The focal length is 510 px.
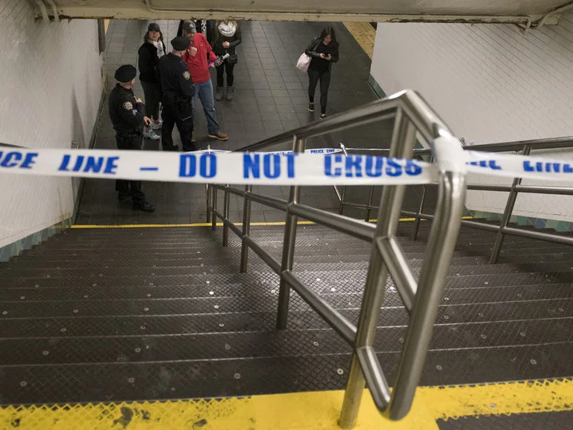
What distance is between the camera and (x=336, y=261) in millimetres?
3759

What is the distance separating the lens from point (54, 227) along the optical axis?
497 cm

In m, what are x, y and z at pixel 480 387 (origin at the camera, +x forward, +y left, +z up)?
(1.82, -0.69, -0.61)

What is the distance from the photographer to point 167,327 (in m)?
2.30

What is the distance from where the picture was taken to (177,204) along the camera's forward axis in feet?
20.5

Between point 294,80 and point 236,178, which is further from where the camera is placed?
point 294,80

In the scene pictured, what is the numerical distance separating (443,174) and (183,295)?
204cm

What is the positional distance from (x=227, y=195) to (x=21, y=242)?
1.64 m

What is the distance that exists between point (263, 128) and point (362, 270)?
500cm

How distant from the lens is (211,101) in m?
7.10

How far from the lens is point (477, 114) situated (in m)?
6.23

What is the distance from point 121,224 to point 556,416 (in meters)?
4.94

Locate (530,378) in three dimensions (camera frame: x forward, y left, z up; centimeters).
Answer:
(188, -89, -60)

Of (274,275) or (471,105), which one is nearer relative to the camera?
(274,275)

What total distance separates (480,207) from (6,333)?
17.4ft

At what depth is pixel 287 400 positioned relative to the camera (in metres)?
1.75

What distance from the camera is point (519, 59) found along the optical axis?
17.9 ft

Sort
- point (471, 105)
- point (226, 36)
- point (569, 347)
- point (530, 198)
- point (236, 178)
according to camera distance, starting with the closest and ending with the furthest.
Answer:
point (236, 178)
point (569, 347)
point (530, 198)
point (471, 105)
point (226, 36)

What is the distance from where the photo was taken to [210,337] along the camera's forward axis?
215 centimetres

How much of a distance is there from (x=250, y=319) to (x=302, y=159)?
4.07 ft

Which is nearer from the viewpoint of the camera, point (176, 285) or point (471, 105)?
point (176, 285)

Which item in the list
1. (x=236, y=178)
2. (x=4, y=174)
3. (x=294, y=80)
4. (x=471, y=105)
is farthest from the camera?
(x=294, y=80)

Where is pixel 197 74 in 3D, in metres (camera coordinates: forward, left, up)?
(6.74, 1.18, 1.85)
